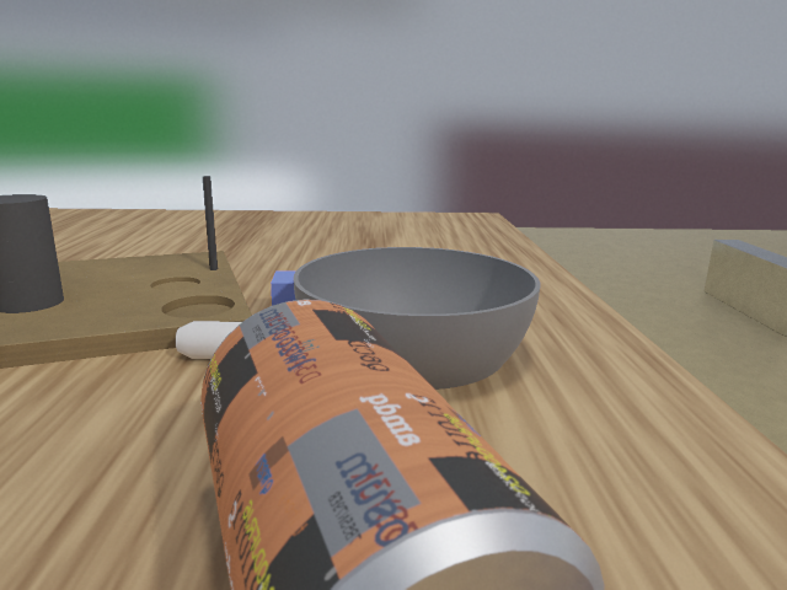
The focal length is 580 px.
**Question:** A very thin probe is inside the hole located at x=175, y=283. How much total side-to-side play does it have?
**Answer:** 3 centimetres.

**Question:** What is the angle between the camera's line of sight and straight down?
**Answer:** 72 deg.

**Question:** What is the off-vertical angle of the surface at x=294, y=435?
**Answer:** 59 deg.

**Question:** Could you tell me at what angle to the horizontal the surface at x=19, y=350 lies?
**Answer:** 89 deg.

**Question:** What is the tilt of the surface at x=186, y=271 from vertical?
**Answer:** 89 deg.

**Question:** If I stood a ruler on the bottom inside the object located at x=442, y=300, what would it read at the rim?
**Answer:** 4 centimetres.

